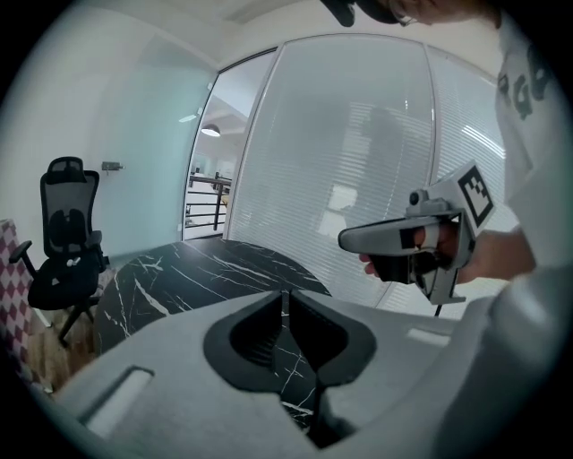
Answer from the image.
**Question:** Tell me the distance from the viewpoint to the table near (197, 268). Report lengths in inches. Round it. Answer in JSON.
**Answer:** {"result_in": 18}

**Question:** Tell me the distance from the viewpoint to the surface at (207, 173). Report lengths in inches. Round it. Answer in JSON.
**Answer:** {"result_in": 88}

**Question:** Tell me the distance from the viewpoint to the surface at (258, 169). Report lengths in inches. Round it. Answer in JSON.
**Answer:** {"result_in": 33}

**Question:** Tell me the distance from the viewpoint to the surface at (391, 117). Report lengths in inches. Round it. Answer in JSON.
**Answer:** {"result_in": 18}

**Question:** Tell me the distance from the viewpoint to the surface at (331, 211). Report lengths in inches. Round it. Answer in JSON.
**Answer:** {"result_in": 25}

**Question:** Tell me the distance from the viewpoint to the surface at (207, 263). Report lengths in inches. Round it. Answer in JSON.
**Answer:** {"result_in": 20}

